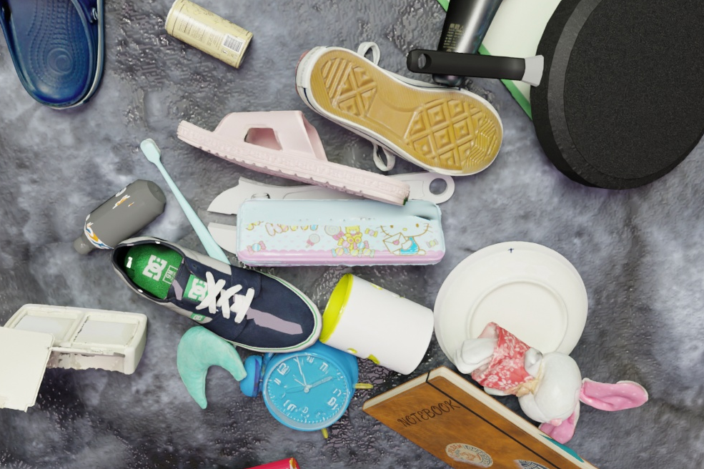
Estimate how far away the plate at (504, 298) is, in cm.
76.1
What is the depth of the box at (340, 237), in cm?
69.1
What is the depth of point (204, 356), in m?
0.74
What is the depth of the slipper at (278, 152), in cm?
65.7
